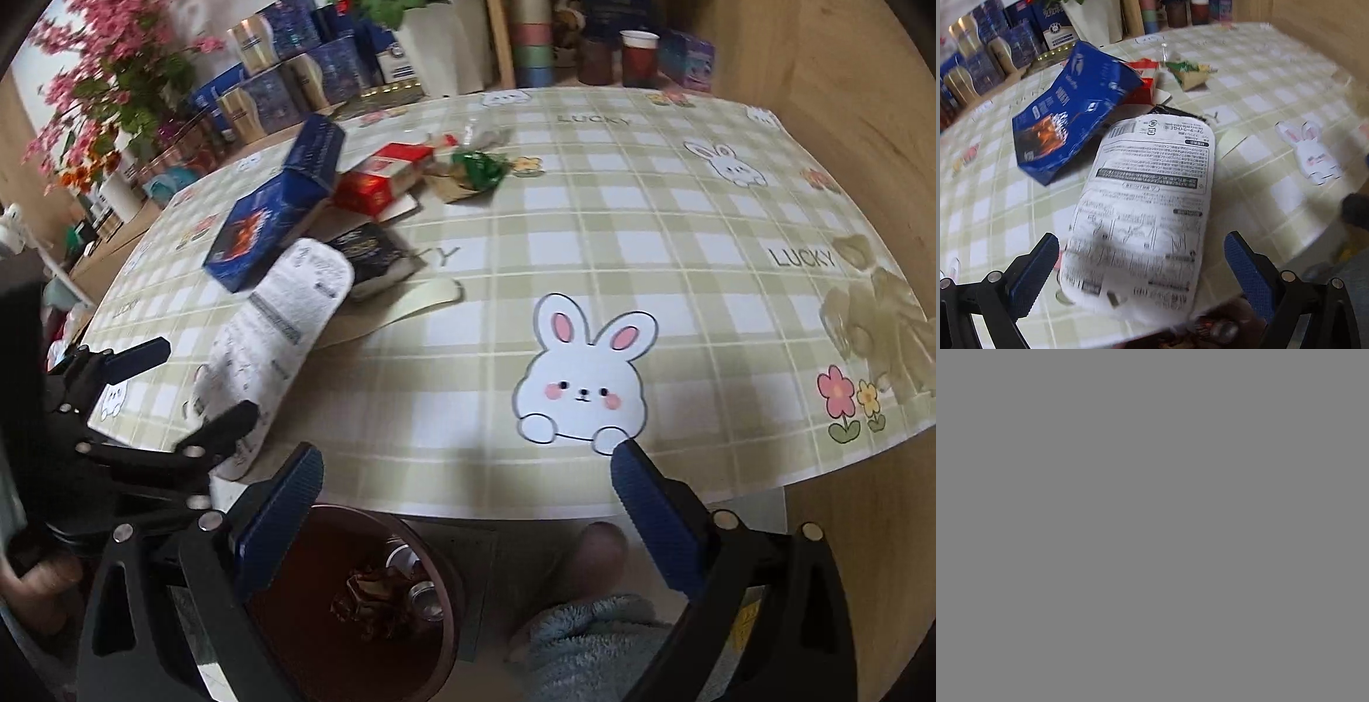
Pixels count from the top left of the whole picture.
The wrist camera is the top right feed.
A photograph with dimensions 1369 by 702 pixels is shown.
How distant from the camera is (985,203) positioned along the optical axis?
19.8cm

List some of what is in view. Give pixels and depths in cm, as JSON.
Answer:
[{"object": "white printed flat wrapper", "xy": [1144, 217], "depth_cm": 15.3}]

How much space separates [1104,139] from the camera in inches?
7.61

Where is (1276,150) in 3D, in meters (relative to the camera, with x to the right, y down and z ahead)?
(0.136, -0.026, 0.198)

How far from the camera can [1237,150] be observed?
0.204 metres

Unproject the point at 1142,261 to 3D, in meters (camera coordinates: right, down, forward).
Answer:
(-0.008, 0.064, 0.144)

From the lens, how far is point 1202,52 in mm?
356

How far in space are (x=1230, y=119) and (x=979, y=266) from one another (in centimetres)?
33.9

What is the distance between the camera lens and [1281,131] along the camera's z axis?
0.697ft

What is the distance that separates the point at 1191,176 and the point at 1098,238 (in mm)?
87

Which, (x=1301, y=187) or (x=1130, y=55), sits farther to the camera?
(x=1130, y=55)

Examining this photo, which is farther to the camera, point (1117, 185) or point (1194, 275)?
point (1117, 185)

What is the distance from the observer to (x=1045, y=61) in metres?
0.537

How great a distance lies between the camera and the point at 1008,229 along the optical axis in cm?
17.4

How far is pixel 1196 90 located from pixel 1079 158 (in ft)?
0.611

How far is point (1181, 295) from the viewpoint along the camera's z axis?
0.131 meters

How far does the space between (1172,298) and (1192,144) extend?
0.121 meters

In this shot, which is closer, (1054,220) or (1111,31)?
(1054,220)
